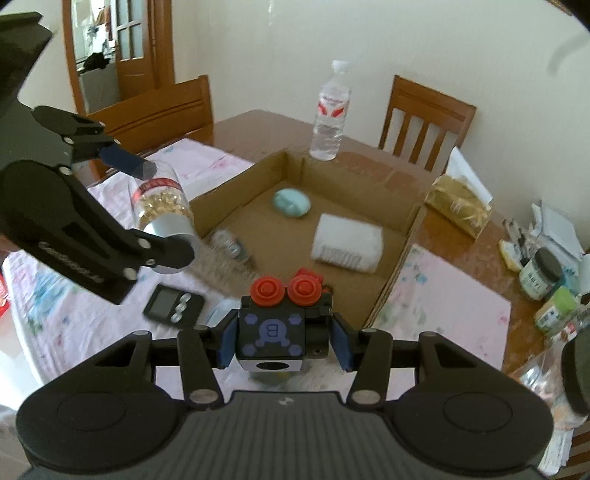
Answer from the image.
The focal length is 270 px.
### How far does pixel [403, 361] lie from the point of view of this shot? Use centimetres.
8.7 cm.

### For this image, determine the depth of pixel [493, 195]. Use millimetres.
1001 mm.

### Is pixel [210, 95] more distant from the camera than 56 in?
Nope.

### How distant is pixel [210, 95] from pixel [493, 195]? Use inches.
49.2 in.

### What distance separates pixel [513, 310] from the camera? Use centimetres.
32.9 cm.

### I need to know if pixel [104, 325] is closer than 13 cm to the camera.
Nope.

